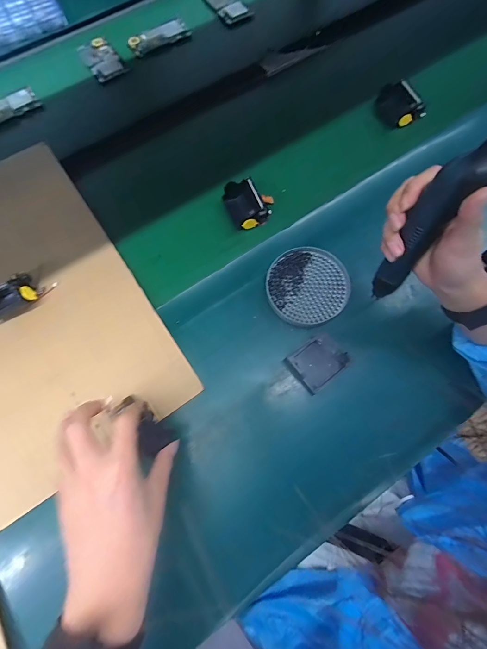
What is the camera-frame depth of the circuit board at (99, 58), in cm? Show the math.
Edges: (90, 41), (116, 77)
True span across the view: about 9.1 cm
Span in the image = sqrt((116 - 90)^2 + (77 - 41)^2) = 44 px
Focal length: about 320 px
Depth = focal length * true span / span in the image = 320 * 9.1 / 44 = 66.2 cm
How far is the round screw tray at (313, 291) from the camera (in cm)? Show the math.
Edges: (265, 287), (350, 287)
True span across the view: about 12.1 cm
Span in the image = 350 - 265 = 85 px
Depth = focal length * true span / span in the image = 320 * 12.1 / 85 = 45.6 cm
